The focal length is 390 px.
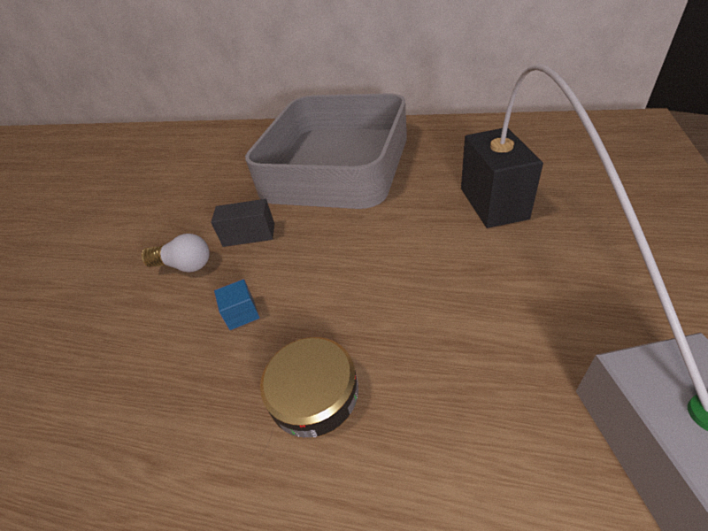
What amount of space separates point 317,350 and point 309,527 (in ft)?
0.445

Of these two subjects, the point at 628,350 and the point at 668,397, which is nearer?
the point at 668,397

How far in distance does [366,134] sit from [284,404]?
530mm

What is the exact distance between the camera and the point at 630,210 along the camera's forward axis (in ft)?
0.852

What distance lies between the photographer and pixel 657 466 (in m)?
0.256

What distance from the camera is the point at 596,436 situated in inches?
12.35

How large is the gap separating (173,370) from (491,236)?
15.55 inches

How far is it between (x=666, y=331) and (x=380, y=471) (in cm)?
29.6

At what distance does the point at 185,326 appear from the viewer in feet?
1.480

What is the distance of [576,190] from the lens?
0.534m

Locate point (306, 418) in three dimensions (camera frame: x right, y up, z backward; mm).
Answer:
(-38, -123, -319)

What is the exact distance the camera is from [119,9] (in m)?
0.845

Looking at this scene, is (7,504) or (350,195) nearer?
(7,504)

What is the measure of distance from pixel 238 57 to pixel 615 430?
926mm

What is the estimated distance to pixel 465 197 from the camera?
0.553m

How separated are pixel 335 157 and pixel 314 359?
1.368ft

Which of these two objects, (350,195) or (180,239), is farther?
(350,195)

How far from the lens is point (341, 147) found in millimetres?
696

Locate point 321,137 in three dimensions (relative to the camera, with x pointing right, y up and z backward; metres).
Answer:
(-0.060, 0.237, -0.732)

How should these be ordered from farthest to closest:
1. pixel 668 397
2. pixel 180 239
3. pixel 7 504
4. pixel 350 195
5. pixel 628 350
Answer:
pixel 350 195 > pixel 180 239 > pixel 7 504 > pixel 628 350 > pixel 668 397

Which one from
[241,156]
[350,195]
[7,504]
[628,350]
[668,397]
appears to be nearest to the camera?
[668,397]

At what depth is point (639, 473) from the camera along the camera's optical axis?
0.277 meters

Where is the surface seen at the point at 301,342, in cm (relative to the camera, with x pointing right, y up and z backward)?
(-5.0, -7.3, -37.1)
